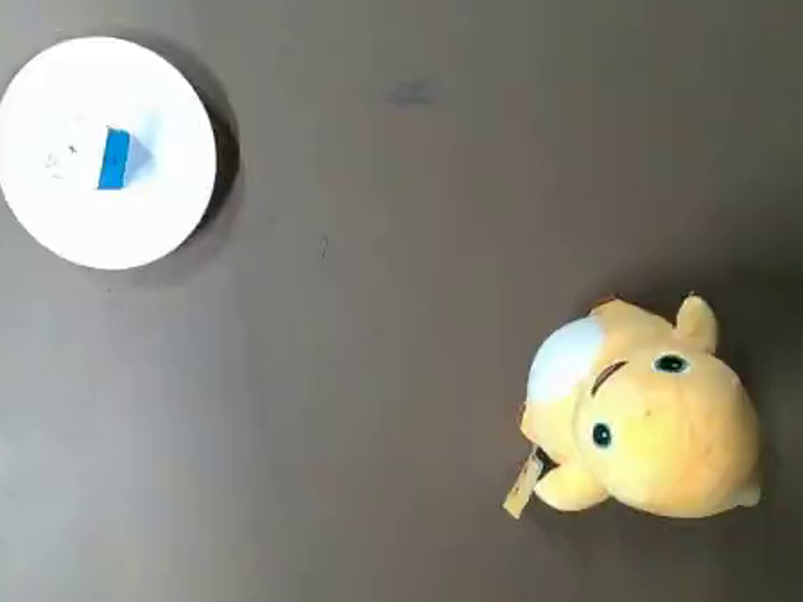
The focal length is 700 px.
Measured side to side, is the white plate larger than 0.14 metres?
yes
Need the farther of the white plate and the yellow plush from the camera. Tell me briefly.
Farther: the white plate
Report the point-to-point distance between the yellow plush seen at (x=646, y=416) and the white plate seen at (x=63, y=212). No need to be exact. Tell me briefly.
About 0.49 metres apart.
